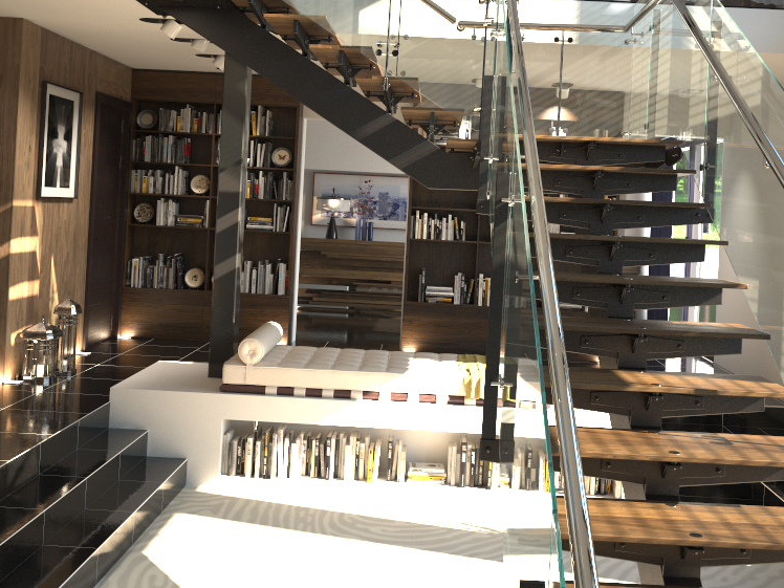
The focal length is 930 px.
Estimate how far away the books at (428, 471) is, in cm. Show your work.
Edge pixels: (406, 472), (446, 474)
Physical size ≈ 27.8 cm
Size in the image = √((446 − 406)² + (474 − 472)²) = 40 px
Depth = focal length × physical size / size in the image = 930 × 27.8 / 40 = 646.4 cm
